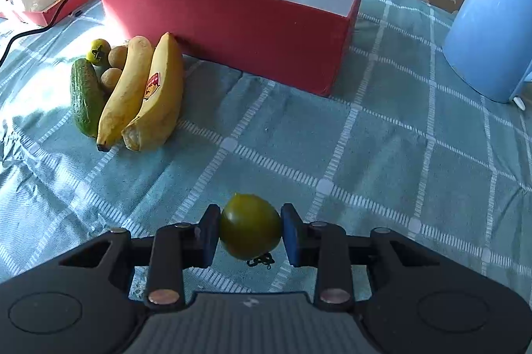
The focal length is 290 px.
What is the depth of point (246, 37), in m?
0.28
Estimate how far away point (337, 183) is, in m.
0.24
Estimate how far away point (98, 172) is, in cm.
23.4
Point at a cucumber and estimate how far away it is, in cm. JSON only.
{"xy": [87, 95], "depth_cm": 25.2}
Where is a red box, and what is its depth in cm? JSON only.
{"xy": [286, 41], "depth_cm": 26.2}
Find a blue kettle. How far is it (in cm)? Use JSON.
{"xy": [485, 60], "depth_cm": 29.2}
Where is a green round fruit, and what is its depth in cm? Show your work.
Pixel: (251, 229)
Opposite edges: (248, 260), (253, 195)
Span in pixels = sqrt((253 - 248)^2 + (260 - 195)^2) = 65 px
Real span: about 3.1 cm
Depth = focal length * real span / span in pixels = 290 * 3.1 / 65 = 13.8 cm
